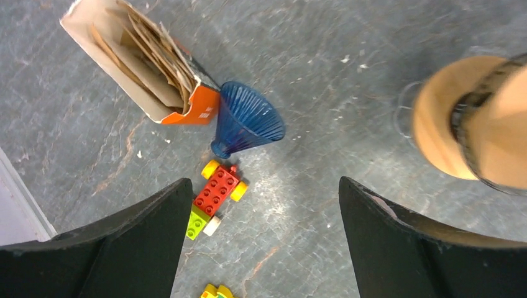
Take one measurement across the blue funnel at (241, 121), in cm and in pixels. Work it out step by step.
Physical size ≈ 8.8 cm
Edge pixels: (217, 118), (285, 129)
Size in pixels = √((285 − 217)² + (129 − 118)²) = 69 px
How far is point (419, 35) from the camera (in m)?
0.343
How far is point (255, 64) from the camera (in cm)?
36.2
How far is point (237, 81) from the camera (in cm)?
36.5
